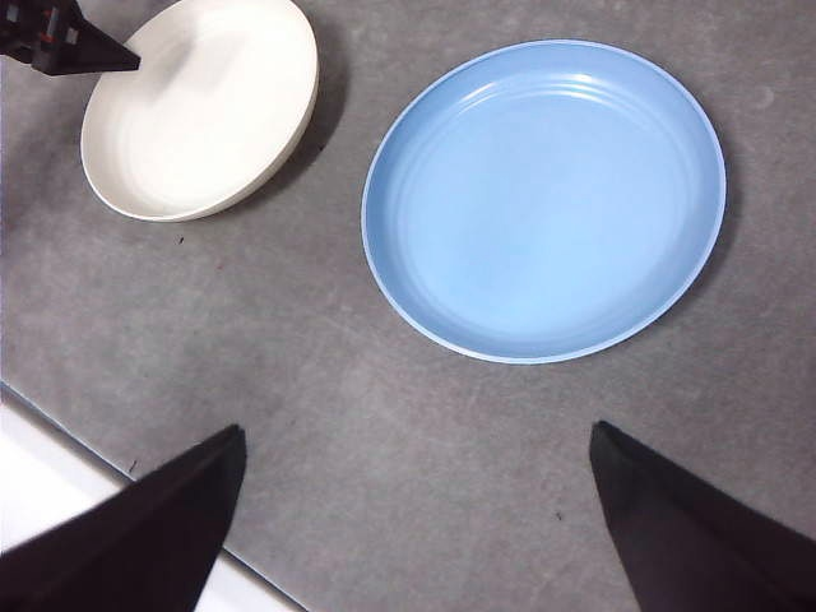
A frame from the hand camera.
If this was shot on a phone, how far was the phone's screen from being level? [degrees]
~26 deg
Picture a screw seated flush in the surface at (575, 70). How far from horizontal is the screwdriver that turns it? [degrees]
~47 deg
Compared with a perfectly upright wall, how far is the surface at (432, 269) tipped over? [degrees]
~83 deg
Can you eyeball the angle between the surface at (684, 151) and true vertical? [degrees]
~53 deg
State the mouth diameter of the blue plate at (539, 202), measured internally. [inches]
~7.4 in
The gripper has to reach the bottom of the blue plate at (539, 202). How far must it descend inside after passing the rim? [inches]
~0.9 in
